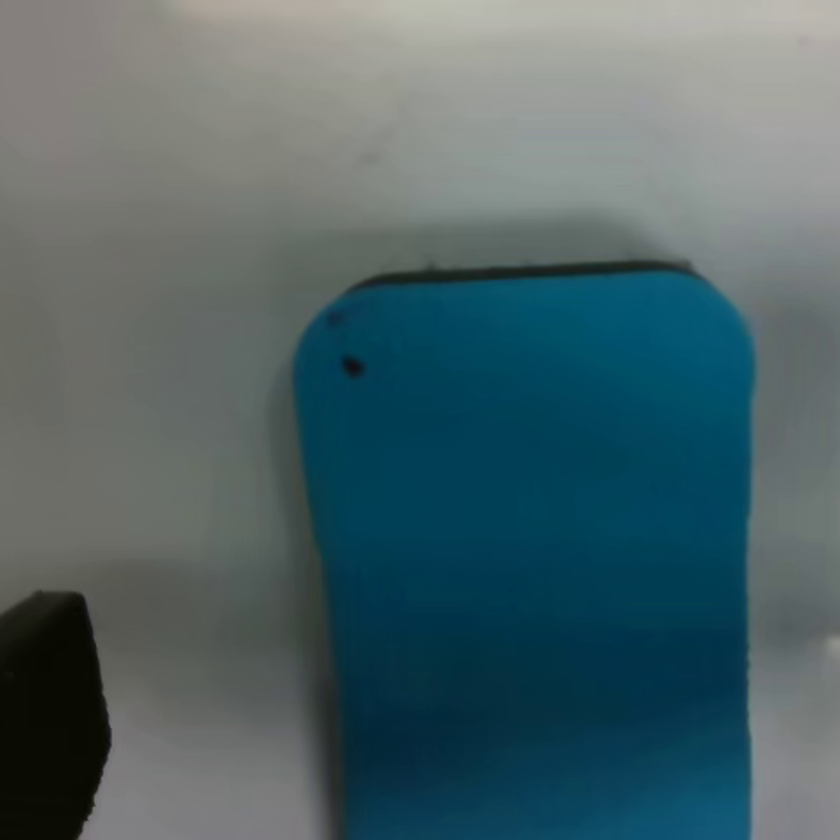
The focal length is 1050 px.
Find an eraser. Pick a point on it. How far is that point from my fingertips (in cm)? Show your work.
Where the fingertips would meet: at (555, 697), depth ≈ 12.0 cm
Eraser: at (529, 559), depth ≈ 13.0 cm
Ahead = object depth - fingertip depth = 13.0 - 12.0 = 1.0 cm
Right of the fingertips ≈ -0.3 cm
Down from the fingertips ≈ -1.4 cm
Total distance = sqrt(ahead^2 + right^2 + down^2) = sqrt(1.0^2 + (-0.3)^2 + (-1.4)^2) = 1.7 cm
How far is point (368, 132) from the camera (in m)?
0.125
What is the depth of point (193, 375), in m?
0.131
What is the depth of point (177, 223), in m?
0.127
